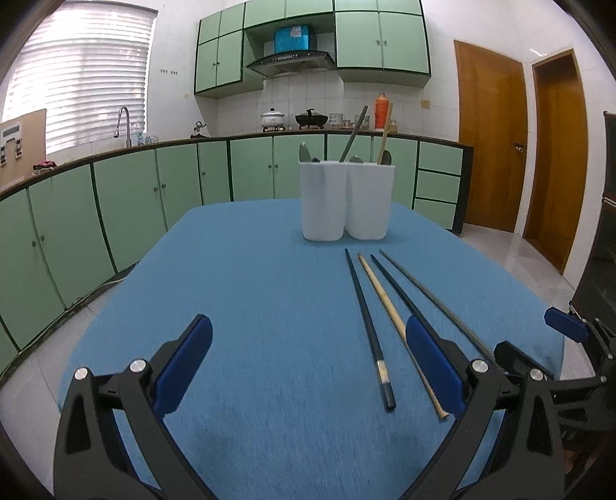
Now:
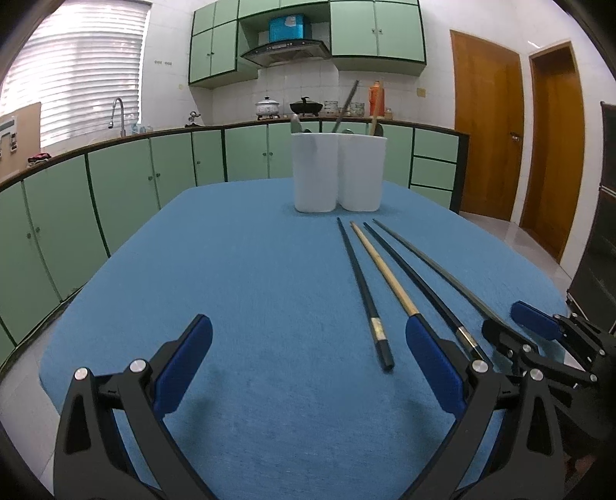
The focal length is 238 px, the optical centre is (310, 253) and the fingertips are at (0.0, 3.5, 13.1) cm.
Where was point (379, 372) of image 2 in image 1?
[381, 411]
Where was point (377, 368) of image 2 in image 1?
[380, 407]
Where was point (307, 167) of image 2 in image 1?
[316, 197]
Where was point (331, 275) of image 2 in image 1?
[340, 314]
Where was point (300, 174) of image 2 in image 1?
[308, 203]
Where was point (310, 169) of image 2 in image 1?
[318, 198]
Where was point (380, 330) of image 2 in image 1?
[384, 373]
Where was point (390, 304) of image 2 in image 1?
[394, 346]
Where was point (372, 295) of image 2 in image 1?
[378, 336]
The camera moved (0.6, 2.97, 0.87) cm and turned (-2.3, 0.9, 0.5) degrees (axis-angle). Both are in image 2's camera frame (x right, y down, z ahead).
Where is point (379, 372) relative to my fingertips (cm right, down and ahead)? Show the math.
In image 1: (381, 411)
Lens distortion: too large to triangulate
Estimated depth ≈ 12.4 cm
Right of the camera ≈ 4.1 cm
Down from the camera ≈ 7.1 cm
From the fingertips = (right, down, depth) - fingertips = (4.1, 7.1, 12.4) - (0.0, 3.5, 13.1) = (4.1, 3.6, -0.7) cm
Between the fingers? no
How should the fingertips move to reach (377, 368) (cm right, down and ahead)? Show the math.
In image 1: (380, 407)
Lens distortion: too large to triangulate
Estimated depth ≈ 12.6 cm
Right of the camera ≈ 4.0 cm
Down from the camera ≈ 6.9 cm
From the fingertips = (right, down, depth) - fingertips = (4.0, 6.9, 12.6) - (0.0, 3.5, 13.1) = (4.0, 3.4, -0.5) cm
Between the fingers? no
